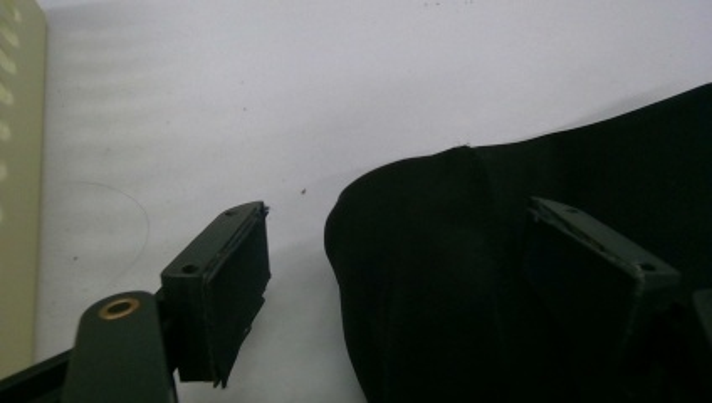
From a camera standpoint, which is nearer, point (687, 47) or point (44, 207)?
point (44, 207)

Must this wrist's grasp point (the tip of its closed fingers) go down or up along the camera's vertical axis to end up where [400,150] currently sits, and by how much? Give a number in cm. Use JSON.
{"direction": "up", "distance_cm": 2.7}

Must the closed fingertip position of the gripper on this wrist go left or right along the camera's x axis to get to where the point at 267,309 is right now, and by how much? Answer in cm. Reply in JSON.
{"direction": "left", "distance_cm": 3.5}

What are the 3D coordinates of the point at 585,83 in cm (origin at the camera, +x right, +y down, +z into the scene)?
(9.9, -5.2, 15.7)

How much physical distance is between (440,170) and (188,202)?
8.4 cm

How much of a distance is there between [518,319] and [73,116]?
168mm

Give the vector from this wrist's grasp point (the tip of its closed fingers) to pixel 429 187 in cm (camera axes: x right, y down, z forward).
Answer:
(1.2, -1.2, -0.5)

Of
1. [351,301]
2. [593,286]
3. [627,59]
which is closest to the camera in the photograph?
[593,286]

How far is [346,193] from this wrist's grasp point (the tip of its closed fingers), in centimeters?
1.8

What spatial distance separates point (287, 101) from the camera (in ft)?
0.48

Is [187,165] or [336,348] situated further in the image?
[187,165]

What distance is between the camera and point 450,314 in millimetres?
84

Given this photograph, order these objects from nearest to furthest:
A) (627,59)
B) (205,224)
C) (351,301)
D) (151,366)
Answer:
(151,366)
(351,301)
(205,224)
(627,59)

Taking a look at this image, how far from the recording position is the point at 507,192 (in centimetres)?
11.0

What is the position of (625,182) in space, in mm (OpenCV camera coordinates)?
(85, -6, 114)

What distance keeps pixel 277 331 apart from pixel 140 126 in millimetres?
95

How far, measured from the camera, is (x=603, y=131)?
0.418 ft

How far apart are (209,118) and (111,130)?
0.04m

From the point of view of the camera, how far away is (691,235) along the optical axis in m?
0.10

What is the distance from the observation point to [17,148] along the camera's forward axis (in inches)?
4.47

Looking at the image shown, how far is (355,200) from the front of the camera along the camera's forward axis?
0.11 m

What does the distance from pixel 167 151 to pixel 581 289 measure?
13.4 cm

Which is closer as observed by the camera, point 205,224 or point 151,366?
point 151,366

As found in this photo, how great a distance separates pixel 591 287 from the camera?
7.0cm

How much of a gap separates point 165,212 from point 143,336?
0.08m

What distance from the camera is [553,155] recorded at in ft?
0.40

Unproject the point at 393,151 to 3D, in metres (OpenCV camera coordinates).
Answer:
(0.014, -0.018, 0.135)
